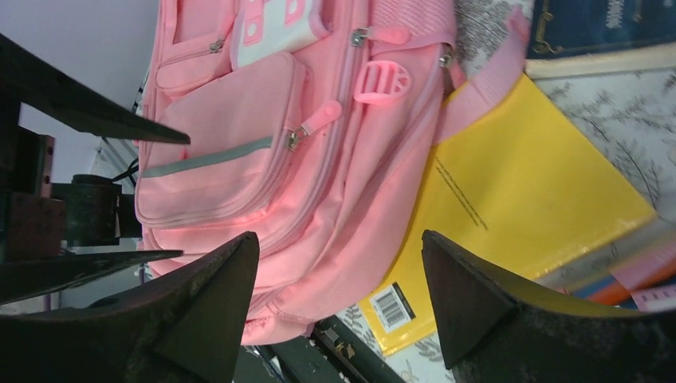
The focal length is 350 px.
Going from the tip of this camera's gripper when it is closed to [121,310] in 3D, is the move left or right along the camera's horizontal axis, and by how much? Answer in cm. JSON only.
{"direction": "left", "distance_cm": 4.1}

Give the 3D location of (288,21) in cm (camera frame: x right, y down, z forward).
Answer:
(-4.5, -14.7, 29.1)

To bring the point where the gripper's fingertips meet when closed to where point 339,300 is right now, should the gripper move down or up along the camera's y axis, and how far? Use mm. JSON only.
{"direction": "down", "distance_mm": 66}

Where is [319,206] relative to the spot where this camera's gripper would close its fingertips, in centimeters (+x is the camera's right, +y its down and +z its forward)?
(-1.5, -1.1, 9.5)

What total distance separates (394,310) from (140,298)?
0.24 meters

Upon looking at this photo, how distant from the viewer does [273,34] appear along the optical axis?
30.3cm

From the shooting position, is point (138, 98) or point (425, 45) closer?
point (425, 45)

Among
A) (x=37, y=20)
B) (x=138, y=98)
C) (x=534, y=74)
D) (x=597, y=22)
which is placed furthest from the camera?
(x=138, y=98)

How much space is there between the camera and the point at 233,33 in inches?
13.63

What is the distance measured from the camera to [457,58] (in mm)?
290

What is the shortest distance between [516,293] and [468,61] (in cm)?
25.4

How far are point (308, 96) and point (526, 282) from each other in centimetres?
21.3

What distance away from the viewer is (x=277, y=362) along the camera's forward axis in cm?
37.3

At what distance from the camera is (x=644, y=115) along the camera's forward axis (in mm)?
218

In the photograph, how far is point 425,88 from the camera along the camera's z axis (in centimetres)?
25.3

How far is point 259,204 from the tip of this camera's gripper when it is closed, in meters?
0.12

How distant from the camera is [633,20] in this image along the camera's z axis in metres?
0.21

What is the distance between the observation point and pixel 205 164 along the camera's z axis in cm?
29.1

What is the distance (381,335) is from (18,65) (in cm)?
29.5

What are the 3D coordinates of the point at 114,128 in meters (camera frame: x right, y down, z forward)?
(-0.143, -0.043, 0.215)

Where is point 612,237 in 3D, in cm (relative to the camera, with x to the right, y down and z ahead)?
(16.9, 2.6, 21.2)

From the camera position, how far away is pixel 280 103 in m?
0.26

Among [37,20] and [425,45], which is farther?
[37,20]

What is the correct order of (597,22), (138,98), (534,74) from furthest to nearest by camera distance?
(138,98)
(534,74)
(597,22)

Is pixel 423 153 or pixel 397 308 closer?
pixel 423 153

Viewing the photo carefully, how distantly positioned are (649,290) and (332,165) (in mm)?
193

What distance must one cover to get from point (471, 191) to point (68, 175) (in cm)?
78.0
